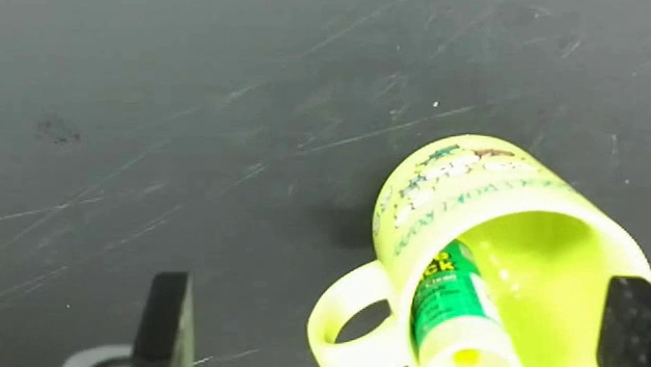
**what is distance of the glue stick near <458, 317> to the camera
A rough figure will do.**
0.25 metres

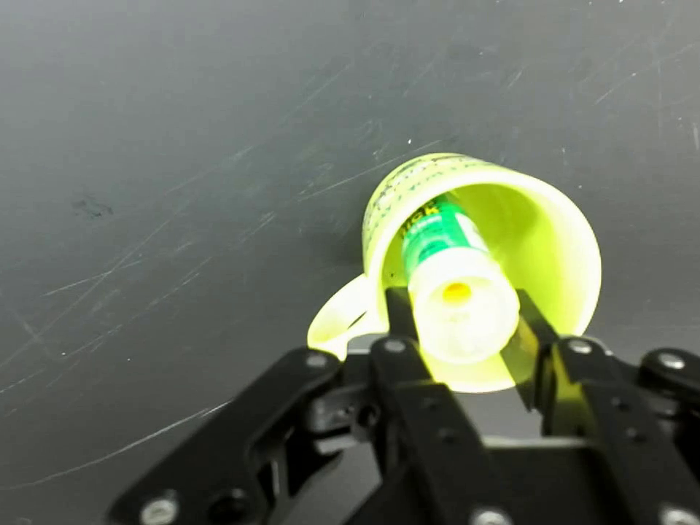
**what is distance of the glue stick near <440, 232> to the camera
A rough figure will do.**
0.18 metres

